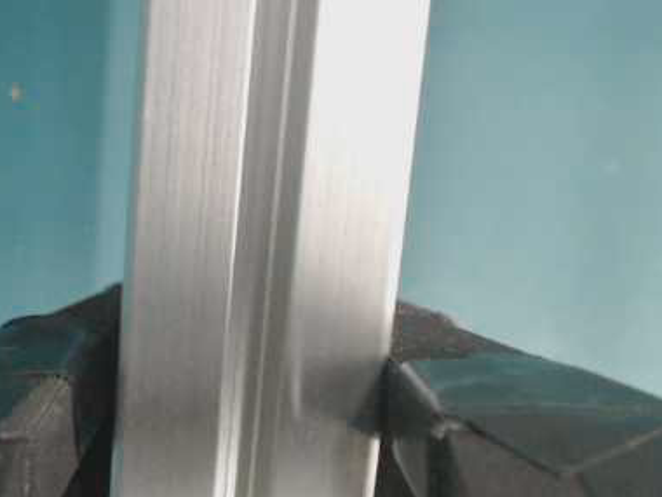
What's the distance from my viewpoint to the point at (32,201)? The camera is 30.5 centimeters from the point at (32,201).
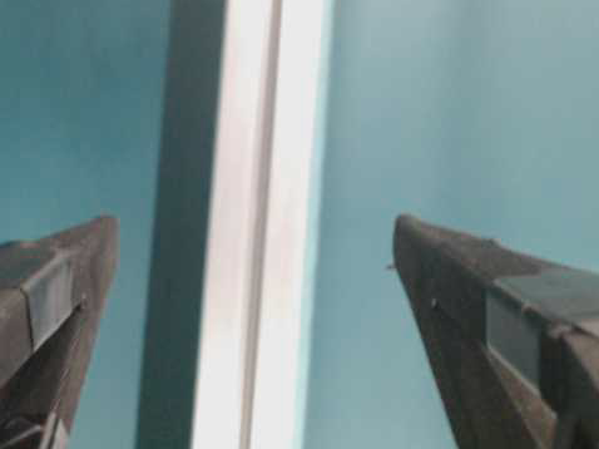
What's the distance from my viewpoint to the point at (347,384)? The camera is 32.0 centimeters from the point at (347,384).
